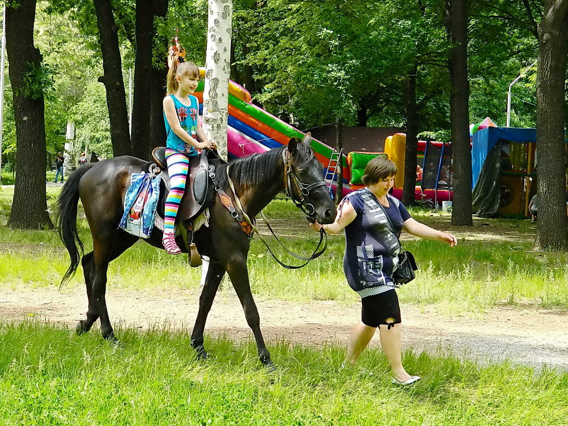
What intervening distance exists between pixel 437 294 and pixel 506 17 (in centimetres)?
1333

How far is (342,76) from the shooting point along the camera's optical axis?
799 inches

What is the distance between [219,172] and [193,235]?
1.97 ft

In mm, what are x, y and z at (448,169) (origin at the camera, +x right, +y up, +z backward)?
(7145, 1884, -31177)

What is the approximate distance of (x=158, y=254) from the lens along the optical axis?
12.4 metres

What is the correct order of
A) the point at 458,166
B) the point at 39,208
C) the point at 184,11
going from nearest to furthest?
the point at 39,208
the point at 458,166
the point at 184,11

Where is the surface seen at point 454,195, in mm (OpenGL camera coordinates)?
(4825, 488, -20381)

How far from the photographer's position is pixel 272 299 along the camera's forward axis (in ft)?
32.4

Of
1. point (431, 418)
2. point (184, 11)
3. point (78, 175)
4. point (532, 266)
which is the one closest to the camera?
point (431, 418)

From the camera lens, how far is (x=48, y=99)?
16077 mm

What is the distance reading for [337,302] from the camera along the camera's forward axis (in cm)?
978

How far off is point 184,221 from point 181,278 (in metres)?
4.58

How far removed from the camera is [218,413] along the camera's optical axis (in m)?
4.55

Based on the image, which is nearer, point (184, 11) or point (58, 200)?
point (58, 200)

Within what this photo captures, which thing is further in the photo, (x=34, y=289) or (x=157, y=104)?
(x=157, y=104)

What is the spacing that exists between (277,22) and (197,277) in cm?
2038

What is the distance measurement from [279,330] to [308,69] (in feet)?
54.8

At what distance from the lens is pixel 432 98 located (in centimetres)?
3132

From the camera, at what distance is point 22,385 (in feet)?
16.2

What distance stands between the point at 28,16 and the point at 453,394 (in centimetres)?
1401

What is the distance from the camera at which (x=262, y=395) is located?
16.8 ft

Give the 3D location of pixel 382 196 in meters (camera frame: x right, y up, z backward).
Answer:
(0.78, 0.13, -5.69)

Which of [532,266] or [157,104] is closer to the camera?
[532,266]
